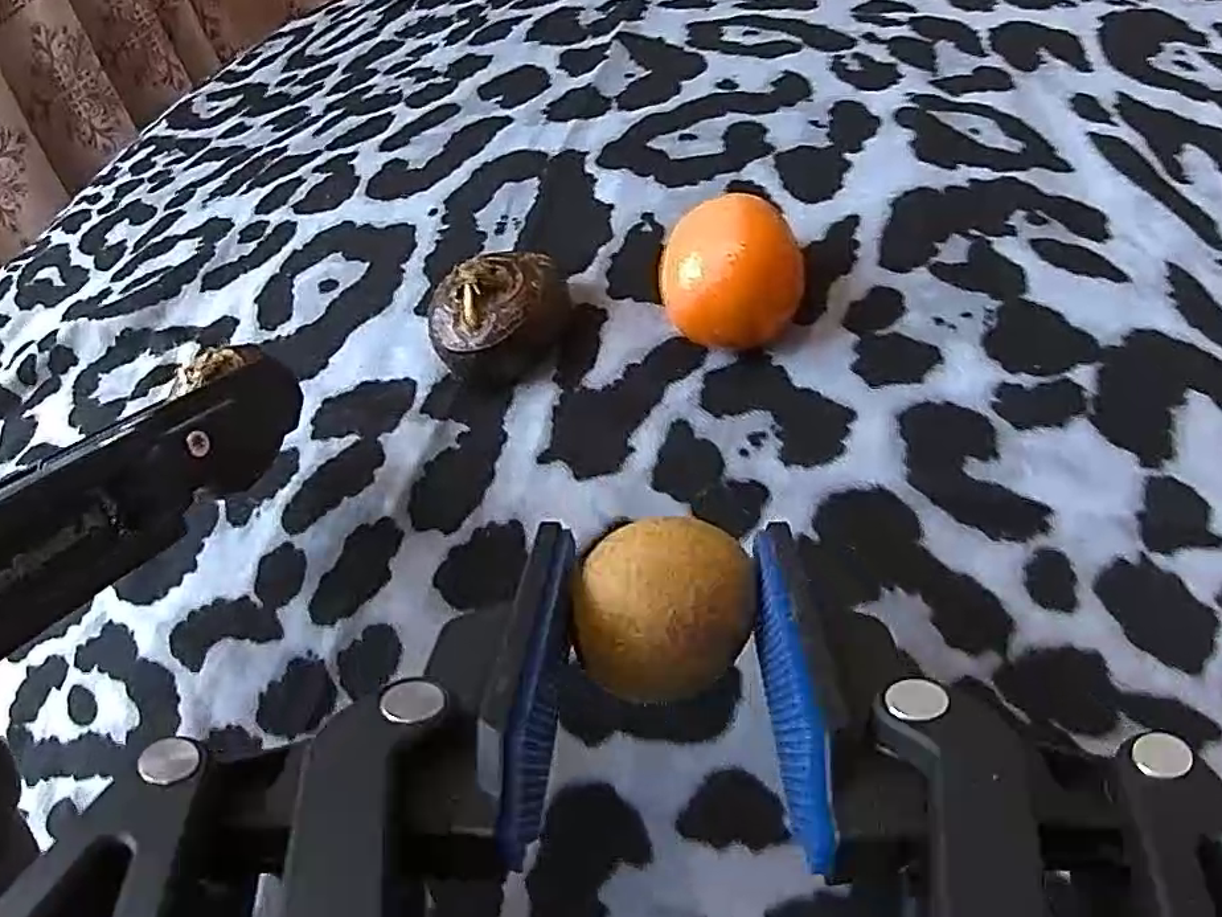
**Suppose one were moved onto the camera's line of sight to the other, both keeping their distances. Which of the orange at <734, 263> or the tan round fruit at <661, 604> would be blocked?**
the orange

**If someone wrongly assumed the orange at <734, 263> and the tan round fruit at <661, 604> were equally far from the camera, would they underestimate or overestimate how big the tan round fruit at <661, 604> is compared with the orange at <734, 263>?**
overestimate

